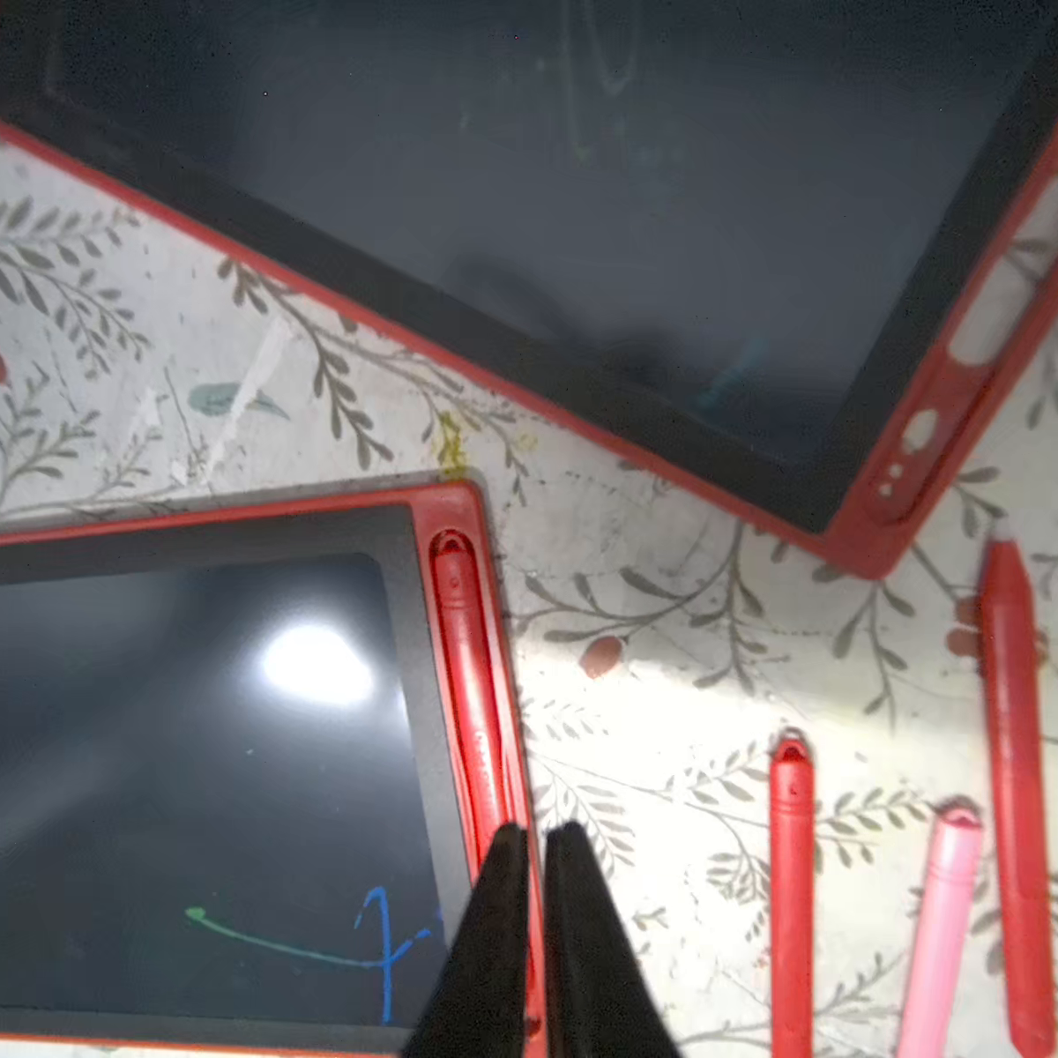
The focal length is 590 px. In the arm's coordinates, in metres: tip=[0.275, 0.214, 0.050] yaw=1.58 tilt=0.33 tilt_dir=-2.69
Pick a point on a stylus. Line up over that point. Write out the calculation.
Stylus: pixel (467, 659)
Going straight down, the gripper lands at: (577, 724)
Error right in the image: about -0.024 m
Error up in the image: about 0.015 m
Image right, in the arm's axes = (cos(yaw), sin(yaw)) = (cos(1.58), sin(1.58)) = (-0.009, 1.000)
Image up, in the arm's axes = (-sin(yaw), cos(yaw)) = (-1.000, -0.009)
Move = error right * image right + error up * image up = -0.024 * (-0.009, 1.000) + 0.015 * (-1.000, -0.009) = (-0.015, -0.024) m
Target = tip + move = (0.275, 0.214) + (-0.015, -0.024) = (0.260, 0.190) m
Distance to move = sqrt((-0.015)^2 + (-0.024)^2) = 0.028 m
Lined up before the move (within 0.02 m)? 0.028 >= 0.02, so no
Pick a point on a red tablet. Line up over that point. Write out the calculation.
Red tablet: pixel (93, 778)
Going straight down, the gripper lands at: (577, 724)
Error right in the image: about -0.126 m
Error up in the image: about -0.023 m
Image right, in the arm's axes = (cos(yaw), sin(yaw)) = (cos(1.58), sin(1.58)) = (-0.009, 1.000)
Image up, in the arm's axes = (-sin(yaw), cos(yaw)) = (-1.000, -0.009)
Move = error right * image right + error up * image up = -0.126 * (-0.009, 1.000) + (-0.023) * (-1.000, -0.009) = (0.024, -0.126) m
Target = tip + move = (0.275, 0.214) + (0.024, -0.126) = (0.299, 0.088) m
Distance to move = sqrt(0.024^2 + (-0.126)^2) = 0.128 m
Lined up before the move (within 0.02 m)? 0.128 >= 0.02, so no
